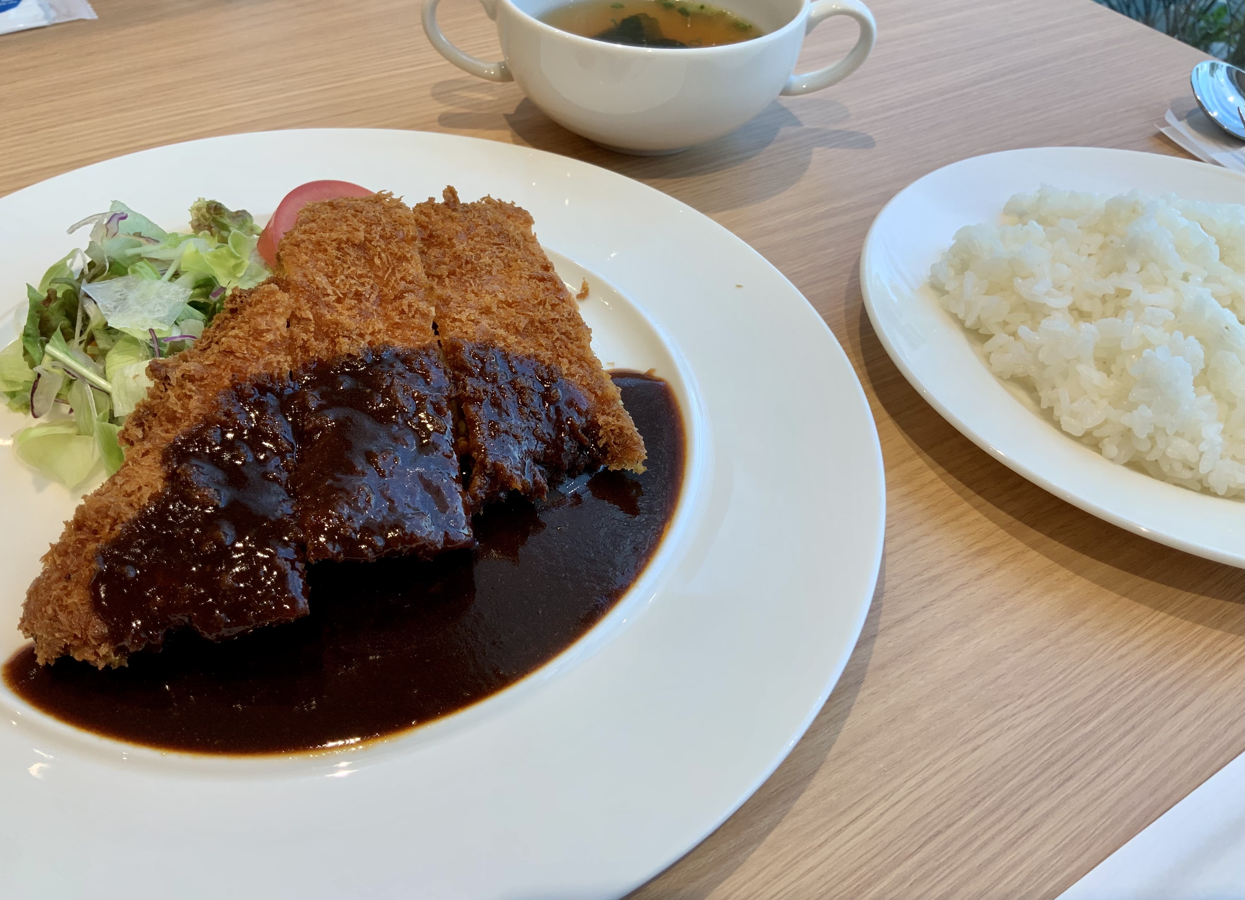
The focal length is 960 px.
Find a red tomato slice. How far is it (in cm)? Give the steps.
Position in the image: (294, 209)
Opposite edges: (255, 245), (349, 182)
Span in pixels = sqrt((349 - 255)**2 + (245 - 182)**2) = 113 px
True span ~ 4.1 cm
Depth = focal length * true span / span in pixels = 960 * 4.1 / 113 = 34.8 cm
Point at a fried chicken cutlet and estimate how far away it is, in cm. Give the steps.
Position in the image: (268, 452)
Opposite edges: (44, 661), (421, 269)
Span in pixels = sqrt((421 - 44)**2 + (661 - 269)**2) = 544 px
True span ~ 15.1 cm
Depth = focal length * true span / span in pixels = 960 * 15.1 / 544 = 26.6 cm
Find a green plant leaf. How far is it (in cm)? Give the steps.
Position in the image: (57, 451)
Opposite edges: (12, 436), (94, 463)
Span in pixels = sqrt((94 - 12)**2 + (463 - 436)**2) = 86 px
True span ~ 2.6 cm
Depth = focal length * true span / span in pixels = 960 * 2.6 / 86 = 29.0 cm
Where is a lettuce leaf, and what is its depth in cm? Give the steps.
Position in the image: (138, 301)
Opposite edges: (87, 295), (184, 305)
Span in pixels = sqrt((184 - 87)**2 + (305 - 295)**2) = 98 px
True span ~ 3.2 cm
Depth = focal length * true span / span in pixels = 960 * 3.2 / 98 = 31.3 cm
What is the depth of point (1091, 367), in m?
0.302
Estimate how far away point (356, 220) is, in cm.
32.4
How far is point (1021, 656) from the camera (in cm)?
26.7
